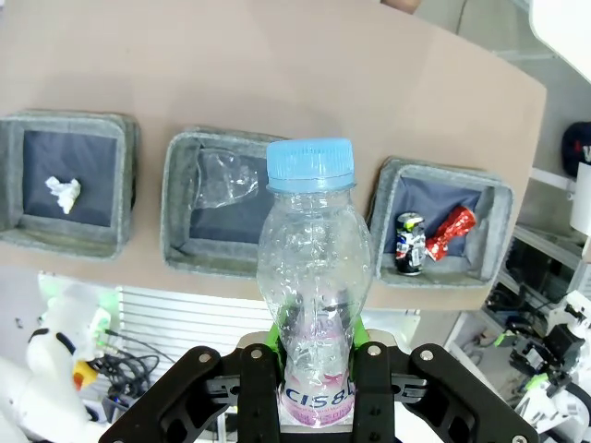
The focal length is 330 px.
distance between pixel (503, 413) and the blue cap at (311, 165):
0.10 metres
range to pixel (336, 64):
0.52 metres
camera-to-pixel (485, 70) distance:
0.57 metres
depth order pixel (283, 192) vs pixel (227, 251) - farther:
pixel (227, 251)
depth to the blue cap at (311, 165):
0.10 metres
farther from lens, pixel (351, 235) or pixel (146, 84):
pixel (146, 84)
